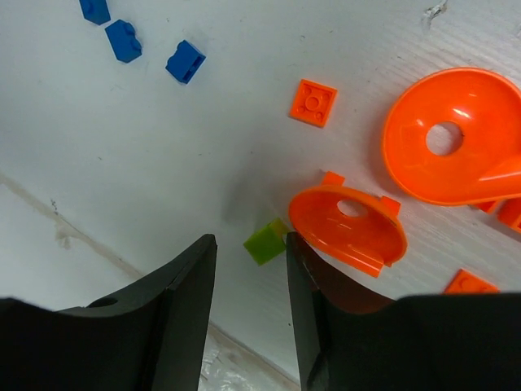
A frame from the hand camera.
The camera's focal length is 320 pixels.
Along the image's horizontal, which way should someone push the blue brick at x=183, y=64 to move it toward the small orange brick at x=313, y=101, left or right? right
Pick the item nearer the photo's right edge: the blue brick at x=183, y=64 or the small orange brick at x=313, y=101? the small orange brick
